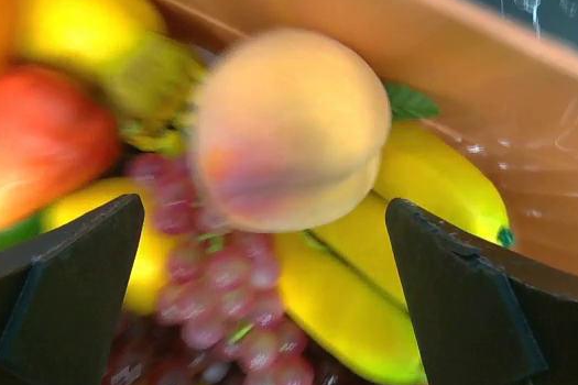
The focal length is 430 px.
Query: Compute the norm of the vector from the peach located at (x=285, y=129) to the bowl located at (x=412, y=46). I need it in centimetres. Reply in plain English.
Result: From the peach located at (x=285, y=129) to the bowl located at (x=412, y=46) it is 5.2 centimetres.
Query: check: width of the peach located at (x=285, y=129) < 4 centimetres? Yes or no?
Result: no
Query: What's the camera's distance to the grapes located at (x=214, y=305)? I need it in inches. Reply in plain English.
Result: Looking through the camera, the grapes located at (x=214, y=305) is about 7.4 inches away.
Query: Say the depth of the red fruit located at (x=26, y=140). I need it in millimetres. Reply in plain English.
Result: The camera is separated from the red fruit located at (x=26, y=140) by 175 millimetres.
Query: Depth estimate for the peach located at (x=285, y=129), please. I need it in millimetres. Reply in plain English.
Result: Seen from the camera, the peach located at (x=285, y=129) lies at a depth of 141 millimetres.
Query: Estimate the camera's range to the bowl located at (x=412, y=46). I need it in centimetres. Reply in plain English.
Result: The z-distance from the camera to the bowl located at (x=412, y=46) is 14.5 centimetres.
